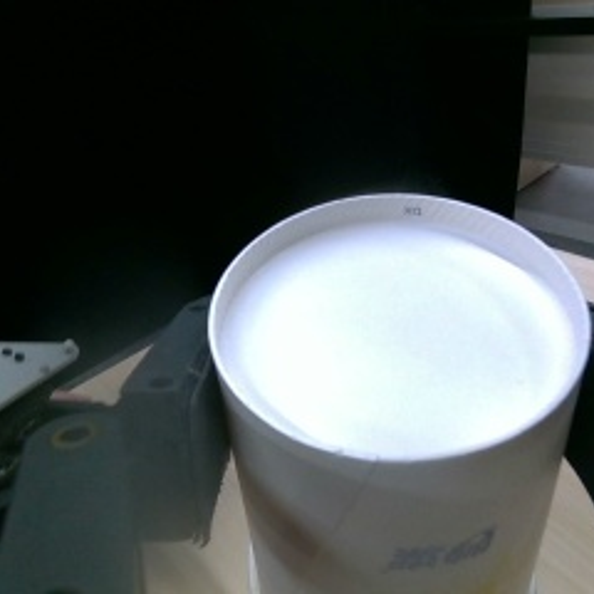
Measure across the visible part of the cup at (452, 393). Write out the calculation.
Real size ≈ 4.7 cm
Edges: (223, 393), (577, 393)
Size in pixels = 577 - 223 = 354 px
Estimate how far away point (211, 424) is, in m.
0.08
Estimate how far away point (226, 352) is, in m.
0.08
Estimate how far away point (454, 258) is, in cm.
9.1
